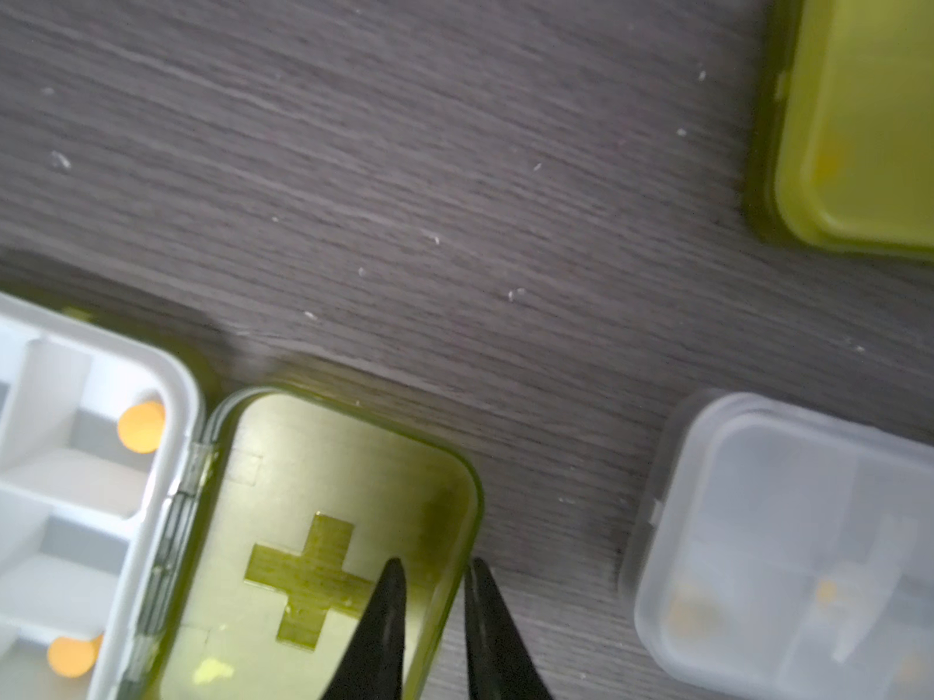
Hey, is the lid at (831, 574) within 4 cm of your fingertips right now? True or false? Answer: false
